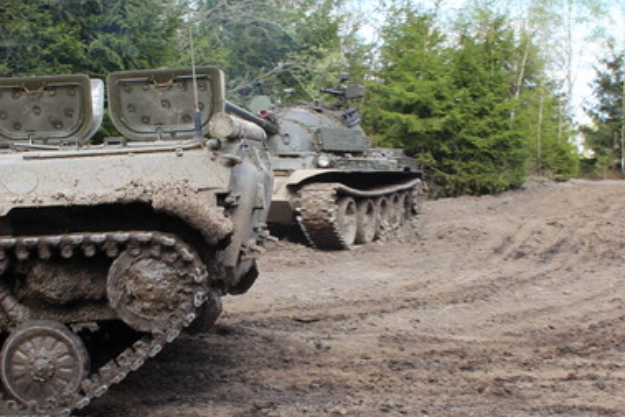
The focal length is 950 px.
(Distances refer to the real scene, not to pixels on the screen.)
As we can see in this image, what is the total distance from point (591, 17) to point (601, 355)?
36.3 metres

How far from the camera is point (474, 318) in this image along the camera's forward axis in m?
9.76

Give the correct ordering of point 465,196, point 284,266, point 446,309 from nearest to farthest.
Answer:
1. point 446,309
2. point 284,266
3. point 465,196

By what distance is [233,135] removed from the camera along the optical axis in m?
6.03

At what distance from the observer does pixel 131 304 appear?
19.3 ft

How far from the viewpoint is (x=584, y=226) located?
18.9 m

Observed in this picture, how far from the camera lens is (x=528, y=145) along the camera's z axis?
30520 millimetres

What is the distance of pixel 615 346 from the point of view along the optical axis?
8.24m

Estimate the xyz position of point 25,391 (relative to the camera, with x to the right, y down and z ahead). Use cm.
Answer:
(-183, 117, 603)

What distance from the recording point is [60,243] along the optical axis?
584 cm

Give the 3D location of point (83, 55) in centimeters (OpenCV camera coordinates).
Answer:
(-371, -248, 1543)

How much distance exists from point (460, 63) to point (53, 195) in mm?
22584

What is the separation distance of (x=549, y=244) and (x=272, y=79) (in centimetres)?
1091

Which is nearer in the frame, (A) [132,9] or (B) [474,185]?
(A) [132,9]

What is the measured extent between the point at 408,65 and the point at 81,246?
73.1ft

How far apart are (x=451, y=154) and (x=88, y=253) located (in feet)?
74.3

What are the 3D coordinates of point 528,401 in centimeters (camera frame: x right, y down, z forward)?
(147, 131, 644)

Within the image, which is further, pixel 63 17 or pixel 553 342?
pixel 63 17

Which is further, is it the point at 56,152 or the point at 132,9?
the point at 132,9

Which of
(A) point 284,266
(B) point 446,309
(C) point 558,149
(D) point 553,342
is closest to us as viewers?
(D) point 553,342

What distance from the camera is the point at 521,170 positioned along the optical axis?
96.4ft

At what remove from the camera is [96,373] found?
6.42 meters

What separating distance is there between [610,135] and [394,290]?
34.9 meters
